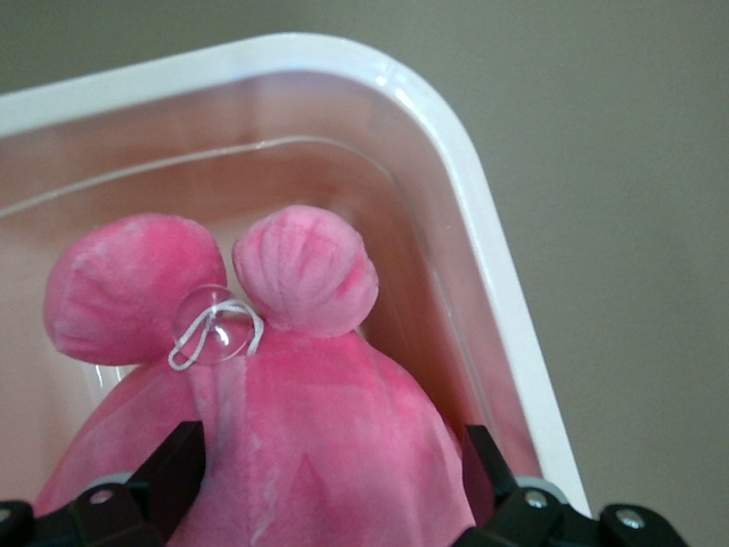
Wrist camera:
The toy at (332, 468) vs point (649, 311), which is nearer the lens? Should be the toy at (332, 468).
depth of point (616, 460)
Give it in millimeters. Roughly 291 mm from the viewpoint.
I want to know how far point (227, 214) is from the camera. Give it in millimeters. I'd say 266 mm.
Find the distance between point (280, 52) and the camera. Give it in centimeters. Somewhere near 14.6 cm.
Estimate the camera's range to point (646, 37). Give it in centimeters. About 31.8 cm.
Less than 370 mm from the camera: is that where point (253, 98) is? yep
